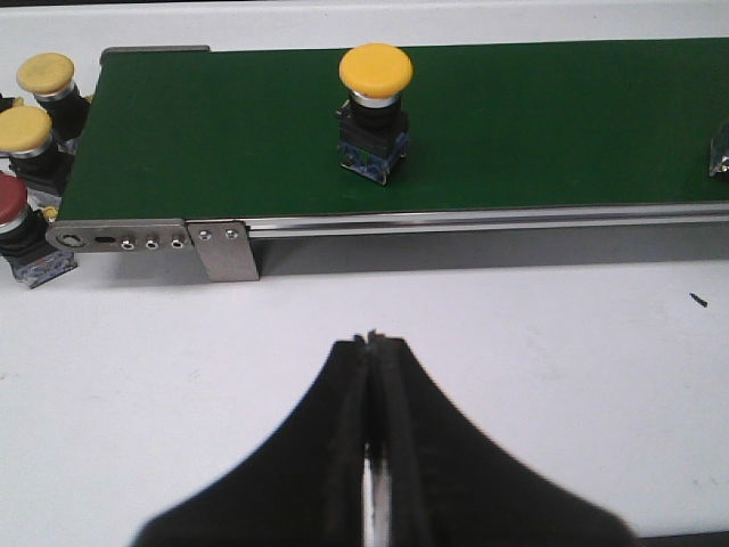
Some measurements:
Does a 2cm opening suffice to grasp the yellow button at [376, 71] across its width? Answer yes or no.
no
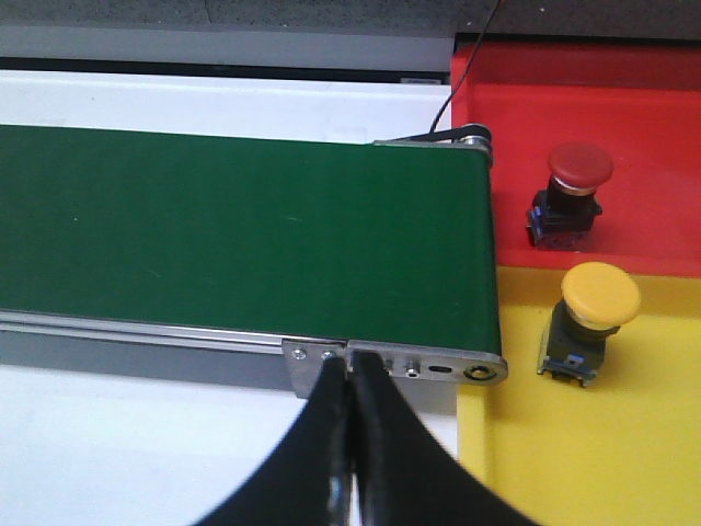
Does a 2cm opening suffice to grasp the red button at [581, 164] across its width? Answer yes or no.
no
